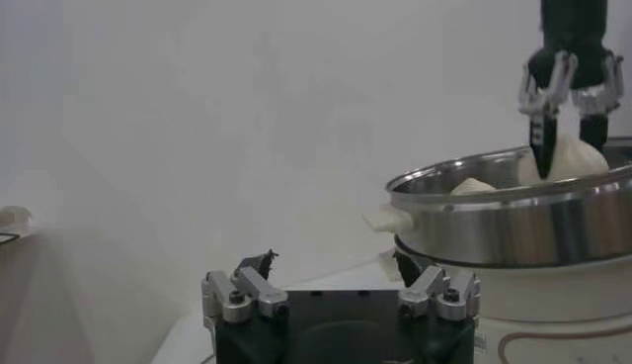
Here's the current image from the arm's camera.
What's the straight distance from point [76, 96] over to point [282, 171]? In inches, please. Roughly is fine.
17 inches

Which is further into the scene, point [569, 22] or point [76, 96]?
point [76, 96]

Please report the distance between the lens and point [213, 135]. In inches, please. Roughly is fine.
26 inches

